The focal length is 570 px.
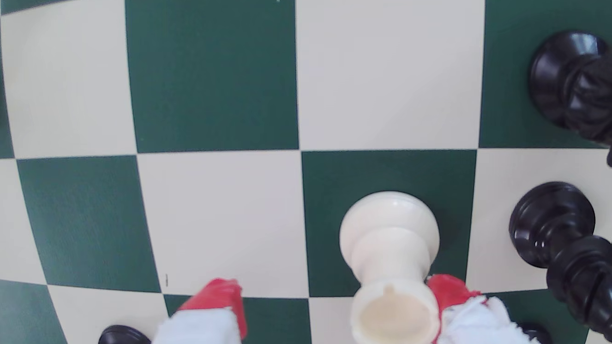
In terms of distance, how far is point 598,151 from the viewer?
117mm

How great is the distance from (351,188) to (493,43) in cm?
4.4

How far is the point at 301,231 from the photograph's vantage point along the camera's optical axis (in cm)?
13.0

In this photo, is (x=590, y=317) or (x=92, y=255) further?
(x=92, y=255)

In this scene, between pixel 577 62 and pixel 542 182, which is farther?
pixel 542 182

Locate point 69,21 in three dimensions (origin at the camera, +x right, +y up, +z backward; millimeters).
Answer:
(-56, 35, -115)

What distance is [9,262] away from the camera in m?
0.142

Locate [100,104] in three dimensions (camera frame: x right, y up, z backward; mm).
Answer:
(-48, 16, -122)

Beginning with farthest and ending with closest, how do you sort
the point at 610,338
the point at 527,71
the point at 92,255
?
the point at 92,255
the point at 527,71
the point at 610,338

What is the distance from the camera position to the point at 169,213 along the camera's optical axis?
131 mm

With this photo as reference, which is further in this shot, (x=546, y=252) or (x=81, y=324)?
(x=81, y=324)

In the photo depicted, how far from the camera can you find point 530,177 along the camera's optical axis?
121 mm

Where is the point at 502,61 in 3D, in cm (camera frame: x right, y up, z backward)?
(4.1, 2.3, -11.2)

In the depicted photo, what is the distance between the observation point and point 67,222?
134 mm

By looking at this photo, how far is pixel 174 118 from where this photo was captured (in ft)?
0.401

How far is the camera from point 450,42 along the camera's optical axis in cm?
11.2

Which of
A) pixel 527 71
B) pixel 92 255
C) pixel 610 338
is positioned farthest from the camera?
pixel 92 255

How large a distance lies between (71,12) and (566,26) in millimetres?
110

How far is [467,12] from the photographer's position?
109mm

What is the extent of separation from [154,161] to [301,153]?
3.4 cm

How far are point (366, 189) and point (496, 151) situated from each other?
3.0 centimetres

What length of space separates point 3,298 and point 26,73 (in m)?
0.074
